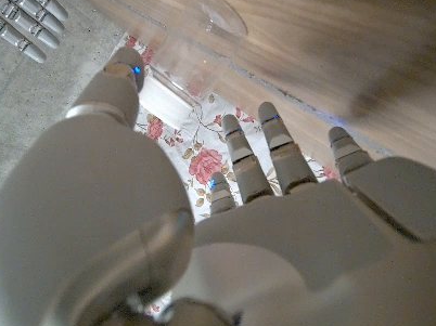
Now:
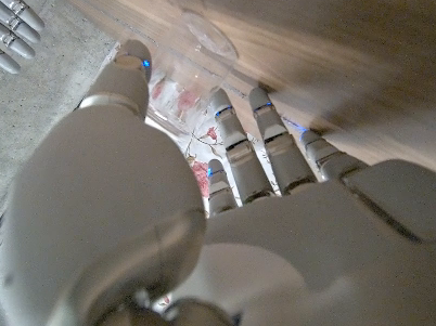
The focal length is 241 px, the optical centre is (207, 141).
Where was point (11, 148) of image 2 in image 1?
[25, 137]
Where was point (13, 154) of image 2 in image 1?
[27, 142]
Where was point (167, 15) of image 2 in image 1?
out of view
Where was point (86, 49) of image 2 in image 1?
[95, 40]
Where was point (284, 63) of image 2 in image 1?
[289, 33]
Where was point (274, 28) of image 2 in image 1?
out of view
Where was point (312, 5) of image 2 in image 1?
out of view
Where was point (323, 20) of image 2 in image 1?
out of view
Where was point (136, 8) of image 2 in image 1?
out of view
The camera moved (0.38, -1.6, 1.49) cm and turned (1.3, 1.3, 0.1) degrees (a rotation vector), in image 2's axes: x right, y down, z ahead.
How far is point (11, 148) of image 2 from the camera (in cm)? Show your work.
In image 1: (25, 137)
Lens distortion: small
Corrected for the turn = (25, 137) rotated by (-1.3, -1.3, -0.1) degrees = (16, 143)
Disparity in x = 16 - 11 = 5 px, too small to triangulate
Estimated depth: about 78.8 cm
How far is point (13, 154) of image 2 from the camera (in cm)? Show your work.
In image 1: (27, 142)
Lens distortion: small
Corrected for the turn = (27, 142) rotated by (-1.3, -1.3, -0.1) degrees = (18, 148)
Disparity in y = 148 - 154 = -6 px, too small to triangulate
Estimated depth: about 80.5 cm
